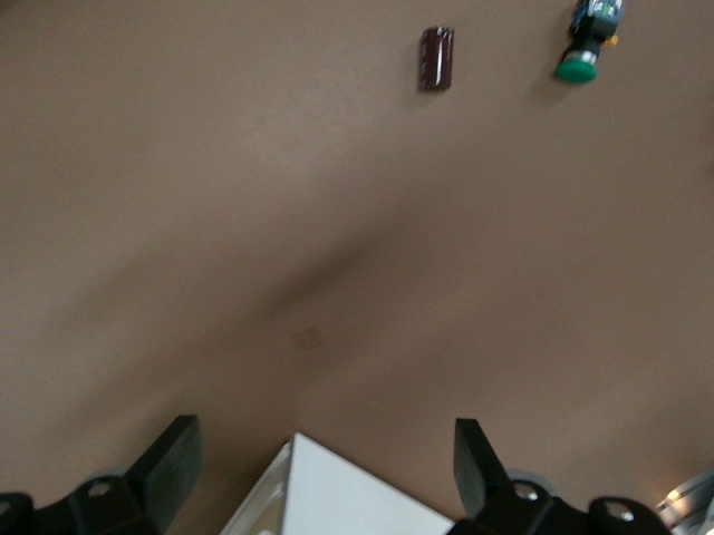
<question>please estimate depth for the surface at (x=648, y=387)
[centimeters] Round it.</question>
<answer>about 54 cm</answer>
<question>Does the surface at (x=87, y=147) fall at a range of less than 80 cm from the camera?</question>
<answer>yes</answer>
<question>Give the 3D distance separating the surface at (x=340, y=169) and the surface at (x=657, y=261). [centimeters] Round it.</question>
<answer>about 38 cm</answer>
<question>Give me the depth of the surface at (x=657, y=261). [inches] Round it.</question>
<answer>about 20 in</answer>
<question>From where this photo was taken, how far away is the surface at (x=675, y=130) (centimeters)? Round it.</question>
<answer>about 46 cm</answer>
